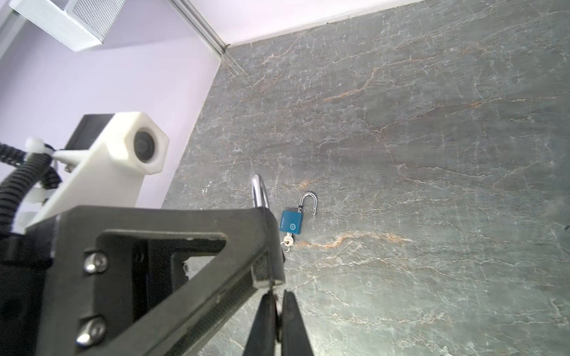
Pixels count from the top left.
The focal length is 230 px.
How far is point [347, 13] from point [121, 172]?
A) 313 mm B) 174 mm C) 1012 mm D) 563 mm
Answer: D)
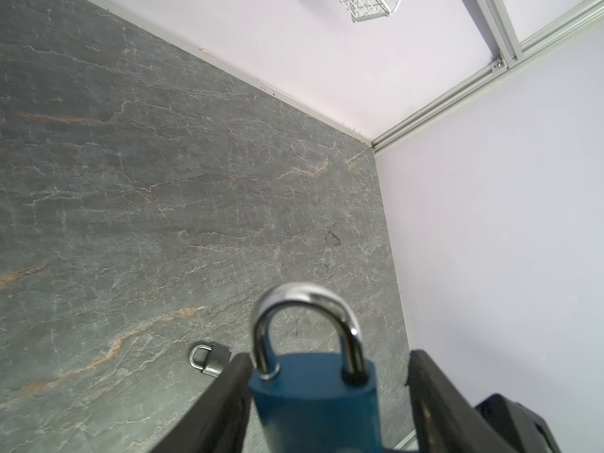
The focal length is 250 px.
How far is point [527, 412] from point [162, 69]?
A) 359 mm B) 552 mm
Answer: B)
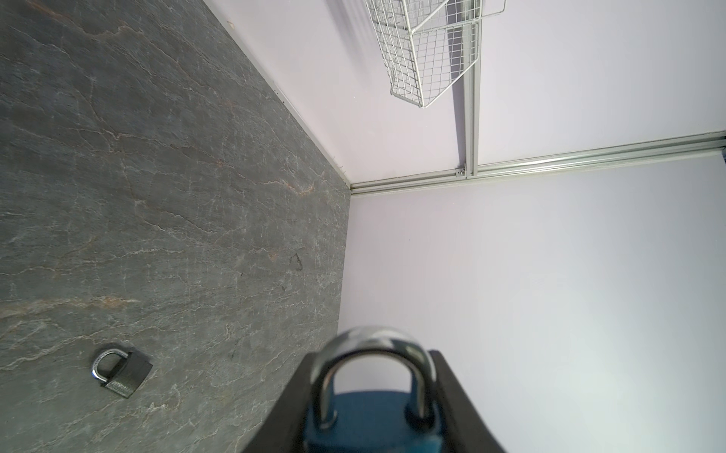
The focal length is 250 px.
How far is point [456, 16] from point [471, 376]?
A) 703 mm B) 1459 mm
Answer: A)
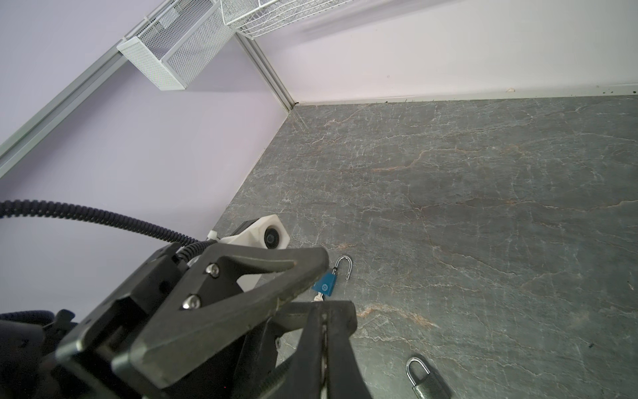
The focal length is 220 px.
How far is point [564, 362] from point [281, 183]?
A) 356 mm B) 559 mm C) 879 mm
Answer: B)
